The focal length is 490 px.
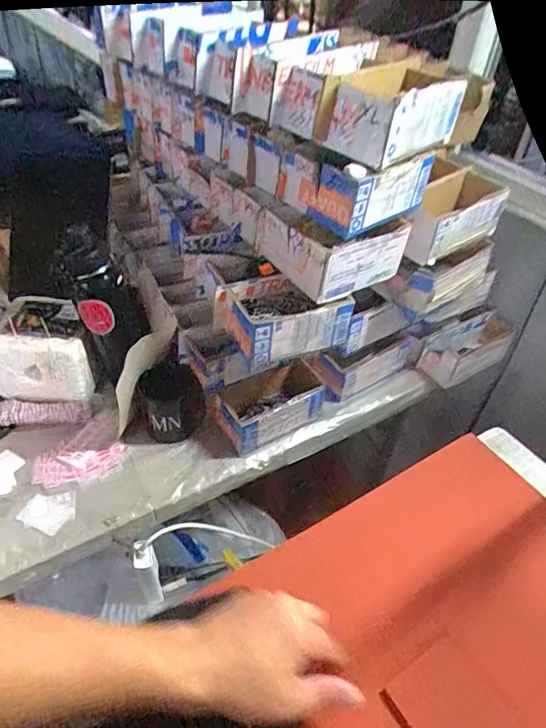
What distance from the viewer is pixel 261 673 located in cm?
35.3

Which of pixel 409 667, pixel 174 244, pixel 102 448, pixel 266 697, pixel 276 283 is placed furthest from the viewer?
pixel 174 244

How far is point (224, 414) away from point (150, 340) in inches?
6.41

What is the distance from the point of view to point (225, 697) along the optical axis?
0.35 metres

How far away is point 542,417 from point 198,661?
31.07 inches

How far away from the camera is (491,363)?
900mm

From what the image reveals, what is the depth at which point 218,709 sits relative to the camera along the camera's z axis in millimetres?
347

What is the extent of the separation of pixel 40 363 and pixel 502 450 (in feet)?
2.20

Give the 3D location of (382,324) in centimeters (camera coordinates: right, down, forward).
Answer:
(17.8, -6.5, 80.2)

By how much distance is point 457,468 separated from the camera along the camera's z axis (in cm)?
58.5

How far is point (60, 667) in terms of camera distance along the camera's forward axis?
0.32 metres

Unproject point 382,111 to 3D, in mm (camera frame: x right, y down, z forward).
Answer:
(117, -270, 525)

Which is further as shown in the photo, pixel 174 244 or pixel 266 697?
pixel 174 244

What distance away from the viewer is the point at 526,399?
0.92 metres

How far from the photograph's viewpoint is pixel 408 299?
737 millimetres

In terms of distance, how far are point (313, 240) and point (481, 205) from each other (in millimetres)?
268

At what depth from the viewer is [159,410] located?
2.406ft

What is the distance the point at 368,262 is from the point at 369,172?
125 mm

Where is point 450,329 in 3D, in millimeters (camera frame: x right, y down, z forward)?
(321, -62, 886)

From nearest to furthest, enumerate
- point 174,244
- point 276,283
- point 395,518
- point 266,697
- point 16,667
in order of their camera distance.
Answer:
point 16,667 < point 266,697 < point 395,518 < point 276,283 < point 174,244

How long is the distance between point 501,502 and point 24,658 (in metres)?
0.49

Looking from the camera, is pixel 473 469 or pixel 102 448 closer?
pixel 473 469

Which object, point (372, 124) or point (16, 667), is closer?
point (16, 667)
